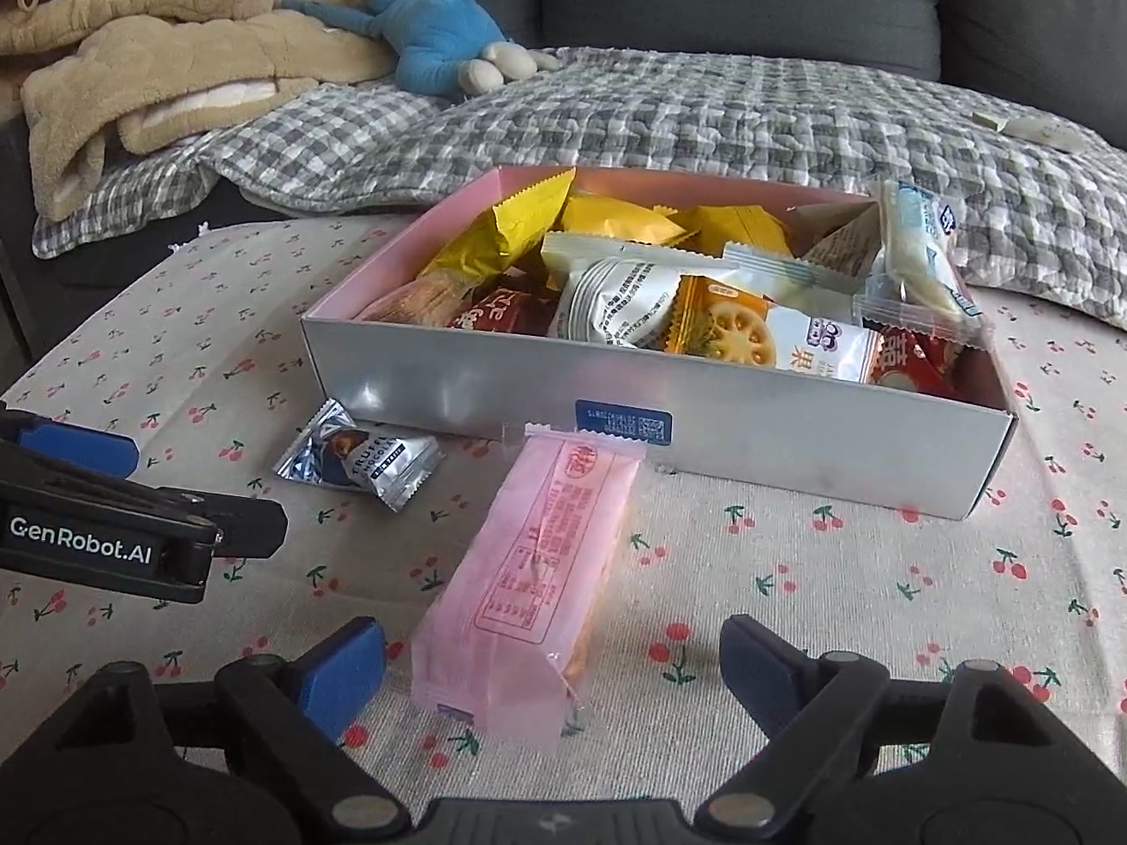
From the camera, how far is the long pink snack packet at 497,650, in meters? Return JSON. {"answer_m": 0.136}
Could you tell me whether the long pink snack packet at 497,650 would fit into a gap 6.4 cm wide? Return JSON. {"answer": true}
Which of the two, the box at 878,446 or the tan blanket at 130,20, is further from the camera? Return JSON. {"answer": "tan blanket"}
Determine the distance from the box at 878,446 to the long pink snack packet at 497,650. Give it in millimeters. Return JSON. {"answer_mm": 127}
